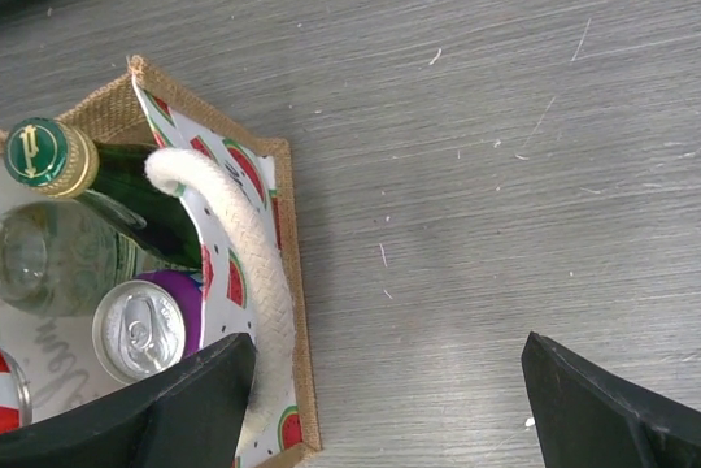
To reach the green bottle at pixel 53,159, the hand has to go left.
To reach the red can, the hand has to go left.
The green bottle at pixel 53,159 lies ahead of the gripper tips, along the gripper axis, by 6.9 centimetres.
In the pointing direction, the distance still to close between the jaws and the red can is 5.2 centimetres.
